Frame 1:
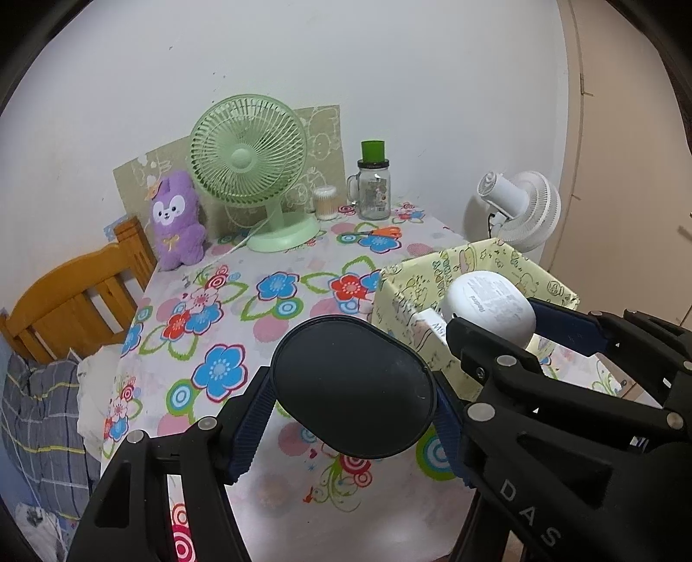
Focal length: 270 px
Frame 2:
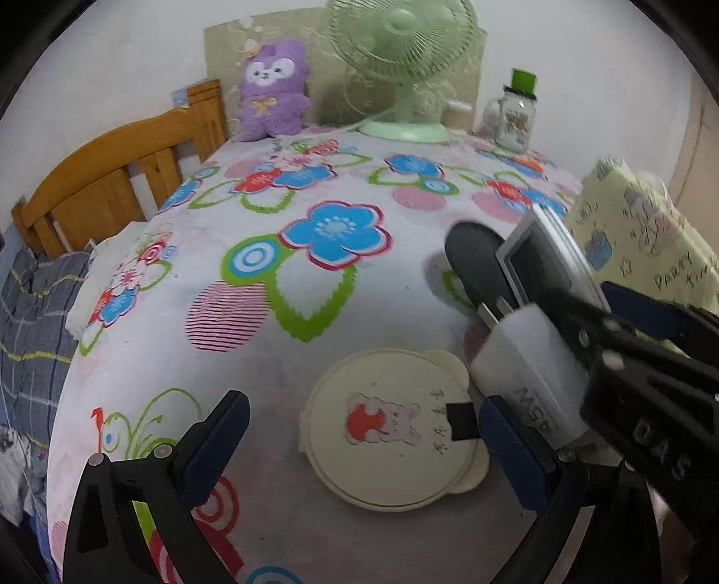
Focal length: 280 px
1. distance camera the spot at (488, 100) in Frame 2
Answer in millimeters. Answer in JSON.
{"answer_mm": 449}
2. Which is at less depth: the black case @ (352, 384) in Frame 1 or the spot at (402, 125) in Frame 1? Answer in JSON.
{"answer": "black case @ (352, 384) in Frame 1"}
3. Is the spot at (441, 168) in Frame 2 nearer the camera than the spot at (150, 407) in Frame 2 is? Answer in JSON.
{"answer": false}
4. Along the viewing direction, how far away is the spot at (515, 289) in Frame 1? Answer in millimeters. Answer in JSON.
{"answer_mm": 122}
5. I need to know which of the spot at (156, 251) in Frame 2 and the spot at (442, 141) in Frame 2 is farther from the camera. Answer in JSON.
{"answer": "spot at (442, 141) in Frame 2"}
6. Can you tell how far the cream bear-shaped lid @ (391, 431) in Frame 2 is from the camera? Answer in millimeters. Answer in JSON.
{"answer_mm": 105}
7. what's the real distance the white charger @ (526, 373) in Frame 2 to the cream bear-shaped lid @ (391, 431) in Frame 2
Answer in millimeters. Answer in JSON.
{"answer_mm": 59}
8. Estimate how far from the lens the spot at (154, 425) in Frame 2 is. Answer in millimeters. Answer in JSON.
{"answer_mm": 104}
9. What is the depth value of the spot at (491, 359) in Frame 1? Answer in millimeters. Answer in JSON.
{"answer_mm": 87}
